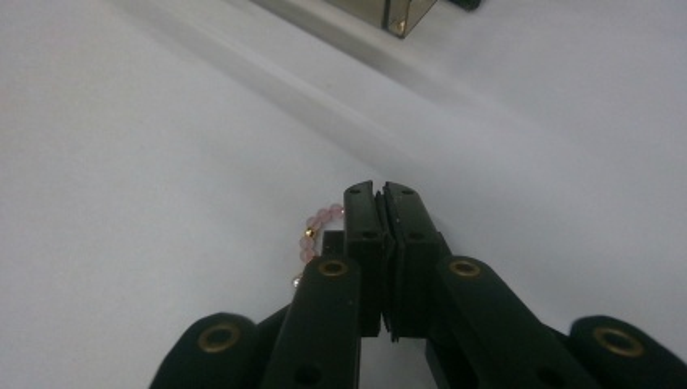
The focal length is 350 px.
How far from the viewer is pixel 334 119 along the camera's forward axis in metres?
0.137

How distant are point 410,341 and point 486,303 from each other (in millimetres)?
43

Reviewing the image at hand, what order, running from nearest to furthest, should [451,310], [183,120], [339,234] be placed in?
1. [451,310]
2. [339,234]
3. [183,120]

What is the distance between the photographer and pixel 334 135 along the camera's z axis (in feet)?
0.439

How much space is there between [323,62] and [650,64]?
5.65 inches

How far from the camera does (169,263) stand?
0.365 feet

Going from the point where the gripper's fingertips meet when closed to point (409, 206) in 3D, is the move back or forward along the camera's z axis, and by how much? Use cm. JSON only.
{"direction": "back", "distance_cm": 2.5}

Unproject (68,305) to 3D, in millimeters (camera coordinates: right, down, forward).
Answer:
(-82, 34, 105)

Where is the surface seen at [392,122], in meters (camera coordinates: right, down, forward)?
(0.019, -0.028, 0.137)

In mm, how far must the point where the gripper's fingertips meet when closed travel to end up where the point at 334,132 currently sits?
39

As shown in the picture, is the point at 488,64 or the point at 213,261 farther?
the point at 488,64

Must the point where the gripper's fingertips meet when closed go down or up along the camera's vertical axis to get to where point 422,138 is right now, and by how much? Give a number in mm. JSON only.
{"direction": "up", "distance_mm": 28}

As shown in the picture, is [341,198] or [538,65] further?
[538,65]

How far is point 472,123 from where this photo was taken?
0.452ft

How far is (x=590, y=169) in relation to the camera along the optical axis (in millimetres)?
131

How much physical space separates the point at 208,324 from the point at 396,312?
40mm

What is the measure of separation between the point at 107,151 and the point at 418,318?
0.401 feet

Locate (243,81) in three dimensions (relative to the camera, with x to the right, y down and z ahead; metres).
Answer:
(-0.040, -0.046, 0.144)

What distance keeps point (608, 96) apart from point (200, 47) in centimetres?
17.4

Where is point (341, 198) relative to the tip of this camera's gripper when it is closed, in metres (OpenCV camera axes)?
(-0.009, -0.005, 0.010)

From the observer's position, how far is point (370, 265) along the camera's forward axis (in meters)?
0.077

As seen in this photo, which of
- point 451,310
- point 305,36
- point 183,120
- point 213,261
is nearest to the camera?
point 451,310

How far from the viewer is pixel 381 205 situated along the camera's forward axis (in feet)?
0.311

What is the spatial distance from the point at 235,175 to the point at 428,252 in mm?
78

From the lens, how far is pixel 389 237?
81 mm

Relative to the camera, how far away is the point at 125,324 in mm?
103

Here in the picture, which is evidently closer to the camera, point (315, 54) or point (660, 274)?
point (660, 274)
